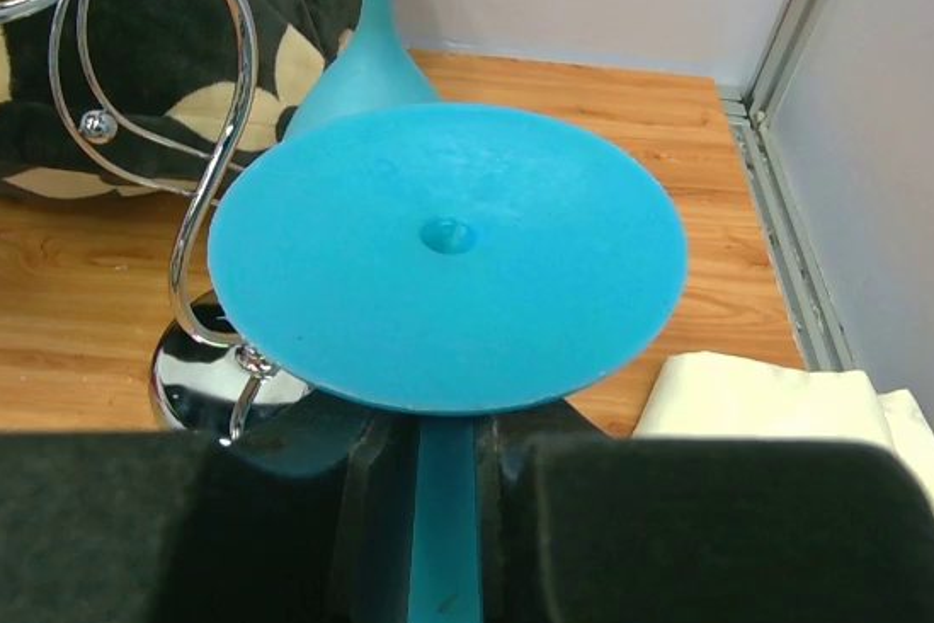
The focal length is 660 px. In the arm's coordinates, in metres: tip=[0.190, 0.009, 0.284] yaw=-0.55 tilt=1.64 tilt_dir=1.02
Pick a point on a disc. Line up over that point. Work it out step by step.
Disc: pixel (427, 257)
Where the gripper would land: (449, 322)
Offset right in the picture ≈ -0.005 m
Offset up in the picture ≈ -0.022 m (measured in the arm's xy plane; from this camera angle, the point appears above the landing spot)
Picture right, in the arm's axes = (cos(yaw), sin(yaw)) = (cos(-0.55), sin(-0.55)) = (0.853, -0.523)
Picture up, in the arm's axes = (-sin(yaw), cos(yaw)) = (0.523, 0.853)
Move = offset right × picture right + offset up × picture up = -0.005 × (0.853, -0.523) + (-0.022) × (0.523, 0.853) = (-0.016, -0.016) m
Goal = tip + move = (0.190, 0.009) + (-0.016, -0.016) = (0.174, -0.007) m
Length of the move = √((-0.016)² + (-0.016)²) = 0.023 m
Already lined up (within 0.02 m)? 0.023 ≥ 0.02, so no
